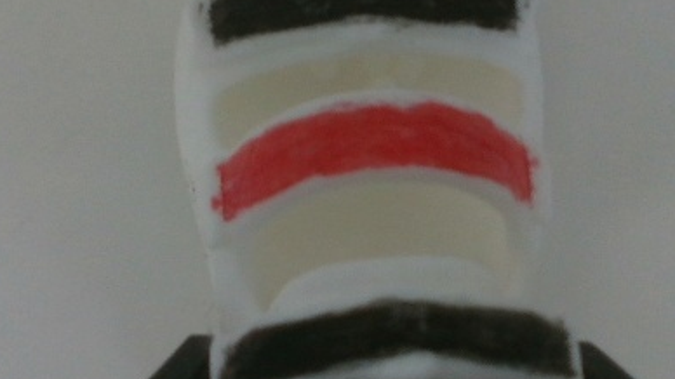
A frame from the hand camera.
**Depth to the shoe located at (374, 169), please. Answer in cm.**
roughly 9.4 cm

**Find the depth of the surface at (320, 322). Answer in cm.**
roughly 8.6 cm

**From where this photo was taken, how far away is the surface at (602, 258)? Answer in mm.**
roughly 149 mm

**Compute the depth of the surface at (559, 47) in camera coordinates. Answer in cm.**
roughly 14.8 cm

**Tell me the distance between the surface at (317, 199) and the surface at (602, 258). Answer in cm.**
roughly 7.6 cm

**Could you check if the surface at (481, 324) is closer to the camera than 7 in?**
yes

